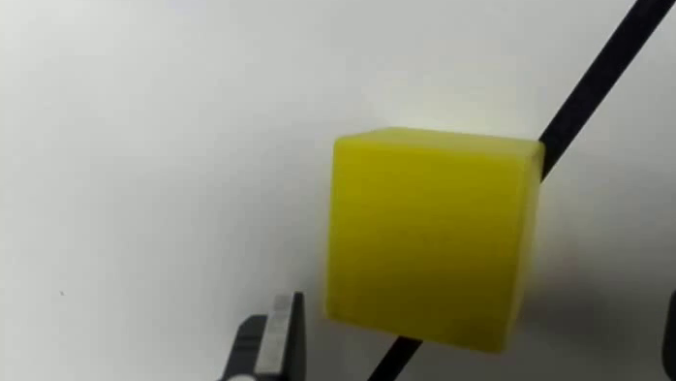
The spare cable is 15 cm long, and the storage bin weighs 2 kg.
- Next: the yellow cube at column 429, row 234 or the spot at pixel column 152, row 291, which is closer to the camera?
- the yellow cube at column 429, row 234
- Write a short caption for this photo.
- Yellow cube over a black stripe
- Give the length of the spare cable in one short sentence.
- The spare cable is 15 cm long.
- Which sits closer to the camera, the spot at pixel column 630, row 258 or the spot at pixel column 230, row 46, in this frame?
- the spot at pixel column 630, row 258
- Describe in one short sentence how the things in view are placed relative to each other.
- The yellow cube is over the black stripe, between the dark gripper parts at the photo's edges.
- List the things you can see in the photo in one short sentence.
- There is a yellow cube, a black stripe, a white surface and parts of a dark gripper.
